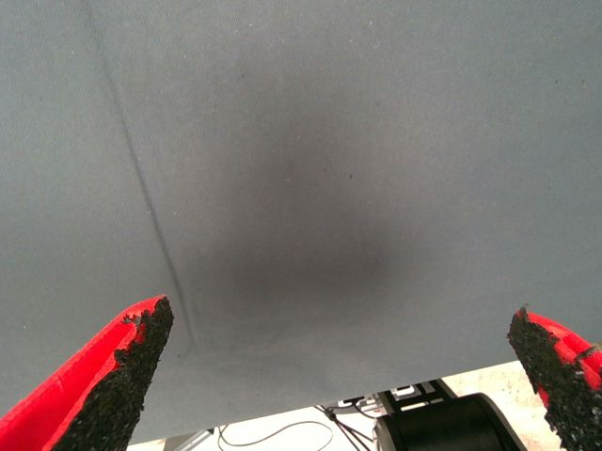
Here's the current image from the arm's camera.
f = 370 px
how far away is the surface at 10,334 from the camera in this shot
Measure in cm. 20.6
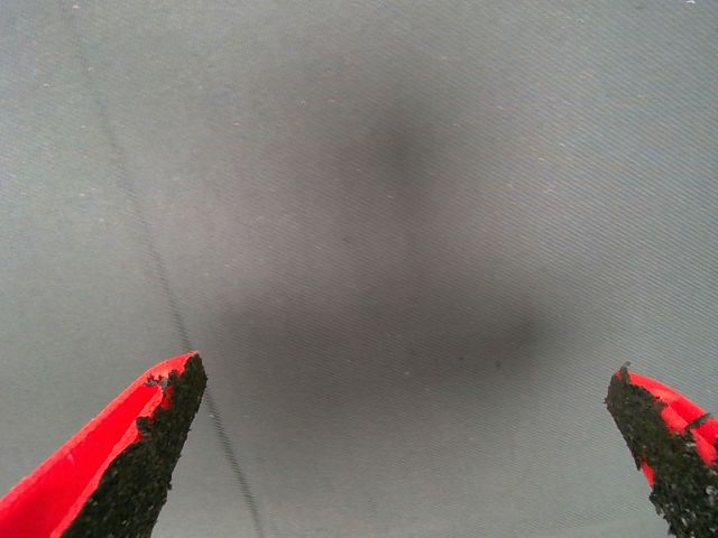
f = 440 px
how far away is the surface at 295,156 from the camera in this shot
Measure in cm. 13.1
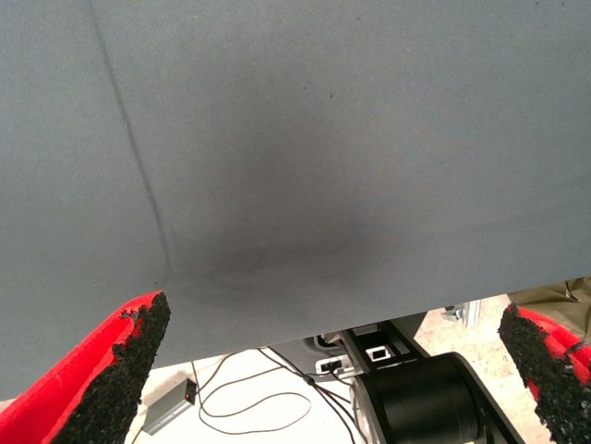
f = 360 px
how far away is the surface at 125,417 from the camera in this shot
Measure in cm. 7.4
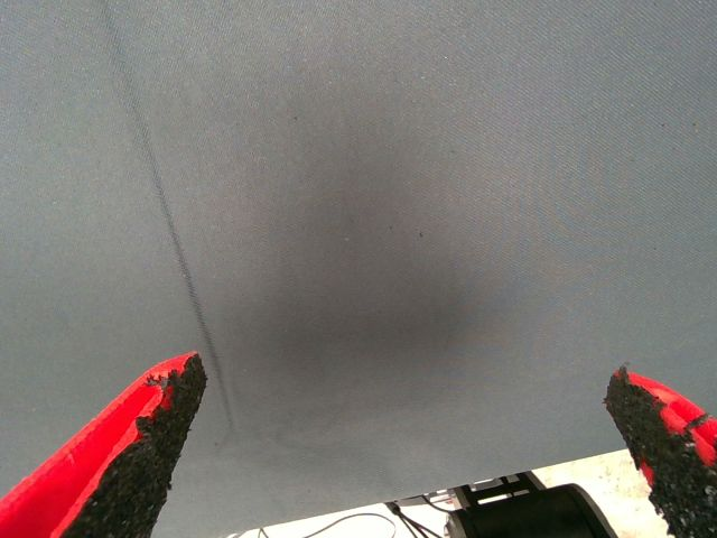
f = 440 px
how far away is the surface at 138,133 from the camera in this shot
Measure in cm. 17.2
